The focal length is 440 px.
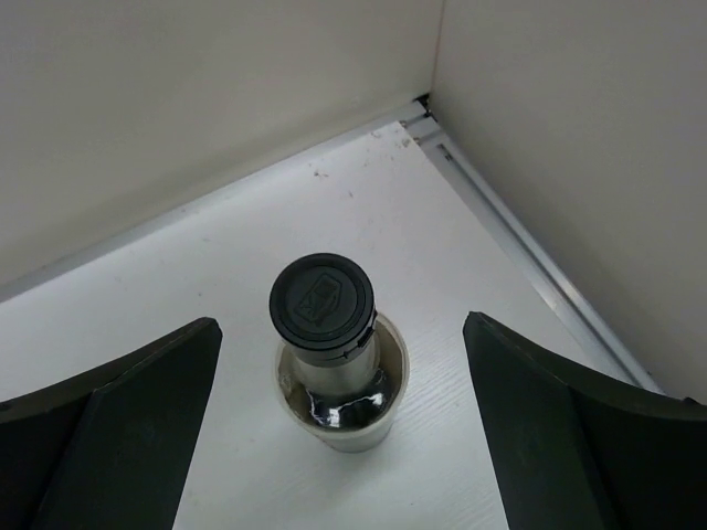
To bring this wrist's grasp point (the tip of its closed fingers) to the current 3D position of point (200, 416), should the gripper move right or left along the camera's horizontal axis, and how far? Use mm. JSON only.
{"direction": "left", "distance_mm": 42}

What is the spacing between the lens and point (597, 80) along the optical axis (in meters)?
0.311

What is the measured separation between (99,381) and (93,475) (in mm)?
19

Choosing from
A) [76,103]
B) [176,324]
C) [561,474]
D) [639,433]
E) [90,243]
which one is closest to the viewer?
[639,433]

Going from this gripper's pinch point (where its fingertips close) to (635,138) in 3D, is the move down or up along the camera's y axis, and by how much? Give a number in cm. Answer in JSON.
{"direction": "up", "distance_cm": 11.2}

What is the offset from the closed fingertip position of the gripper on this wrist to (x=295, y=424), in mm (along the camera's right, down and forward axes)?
(-43, 107, 201)

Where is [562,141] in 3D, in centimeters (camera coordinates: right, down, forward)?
(17.8, -10.9, 37.0)

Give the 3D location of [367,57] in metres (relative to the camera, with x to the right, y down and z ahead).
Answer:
(0.012, -0.205, 0.421)

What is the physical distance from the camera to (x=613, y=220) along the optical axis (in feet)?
1.179

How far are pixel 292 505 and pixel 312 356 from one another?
25.3cm

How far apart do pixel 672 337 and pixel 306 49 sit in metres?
0.398

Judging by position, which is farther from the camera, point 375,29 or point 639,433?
point 375,29

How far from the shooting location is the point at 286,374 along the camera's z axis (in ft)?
0.651

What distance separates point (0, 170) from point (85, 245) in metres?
0.111

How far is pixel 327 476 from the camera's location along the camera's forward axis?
33.3 centimetres

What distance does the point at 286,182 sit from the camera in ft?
1.496

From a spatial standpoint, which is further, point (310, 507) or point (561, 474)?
point (310, 507)

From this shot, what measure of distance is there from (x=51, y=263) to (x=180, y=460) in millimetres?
402

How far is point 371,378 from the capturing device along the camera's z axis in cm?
17.9

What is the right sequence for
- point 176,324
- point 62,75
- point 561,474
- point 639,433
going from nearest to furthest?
point 639,433, point 561,474, point 62,75, point 176,324

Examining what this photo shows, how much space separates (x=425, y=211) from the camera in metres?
0.437

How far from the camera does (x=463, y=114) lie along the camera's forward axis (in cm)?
47.8

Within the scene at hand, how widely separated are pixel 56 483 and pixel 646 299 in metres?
0.422

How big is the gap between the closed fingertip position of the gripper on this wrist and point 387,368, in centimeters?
5.6

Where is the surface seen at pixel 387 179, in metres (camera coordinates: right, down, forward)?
(0.033, -0.094, 0.455)

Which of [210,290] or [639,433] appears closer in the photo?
[639,433]

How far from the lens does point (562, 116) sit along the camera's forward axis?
1.165ft
